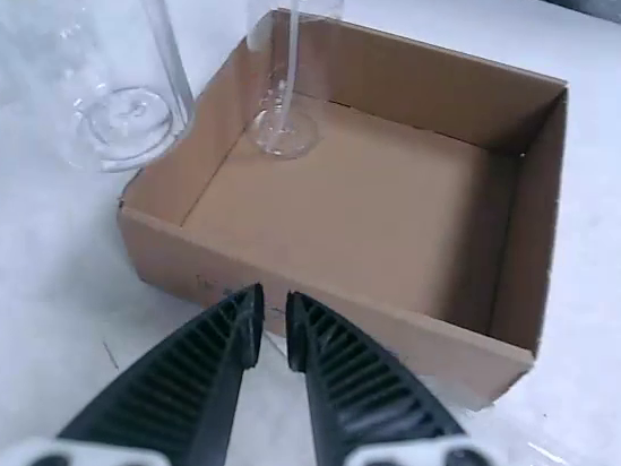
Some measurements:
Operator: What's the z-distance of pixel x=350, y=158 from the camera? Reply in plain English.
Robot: It's about 287 mm away.
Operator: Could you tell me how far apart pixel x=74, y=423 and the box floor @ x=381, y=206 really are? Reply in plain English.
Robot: Straight line: 207 mm.
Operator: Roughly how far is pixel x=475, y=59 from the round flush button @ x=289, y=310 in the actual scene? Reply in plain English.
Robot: No round flush button in view, so I can't say.
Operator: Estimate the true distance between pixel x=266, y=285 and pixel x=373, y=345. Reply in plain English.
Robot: They're about 93 mm apart.
